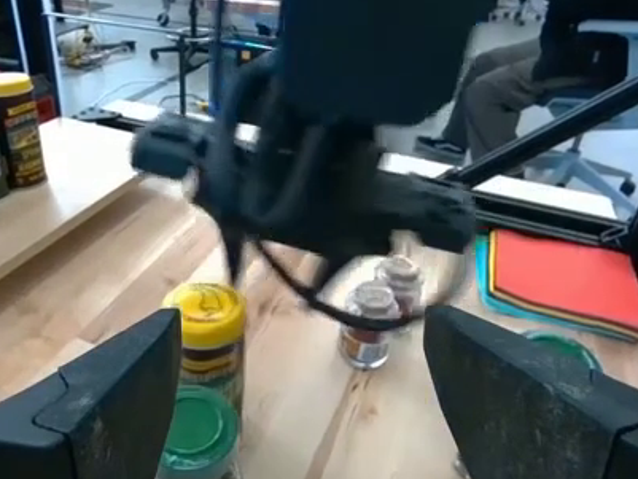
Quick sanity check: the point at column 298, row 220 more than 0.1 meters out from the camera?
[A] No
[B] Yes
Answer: B
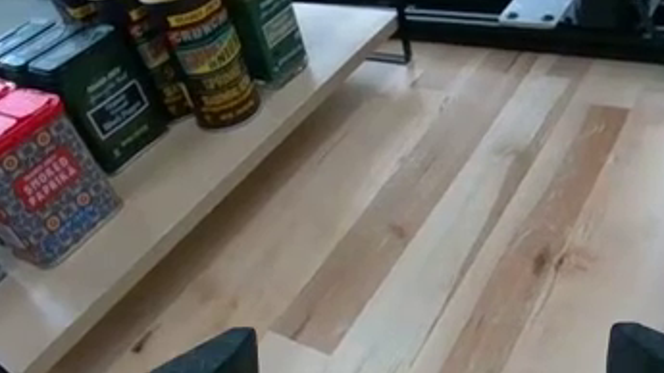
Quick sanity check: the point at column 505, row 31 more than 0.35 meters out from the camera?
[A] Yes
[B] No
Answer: A
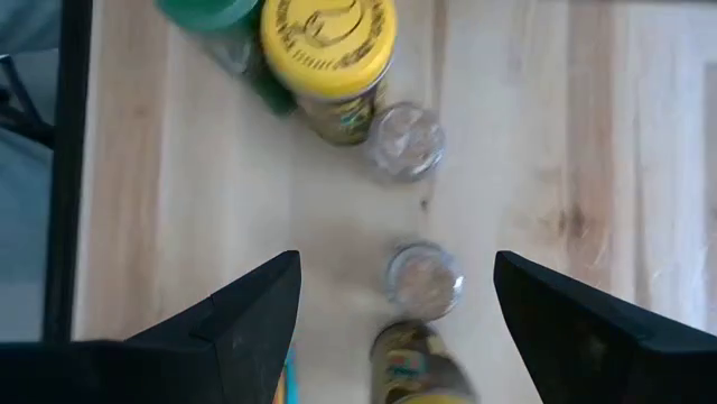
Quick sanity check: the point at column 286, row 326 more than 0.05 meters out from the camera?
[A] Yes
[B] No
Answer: A
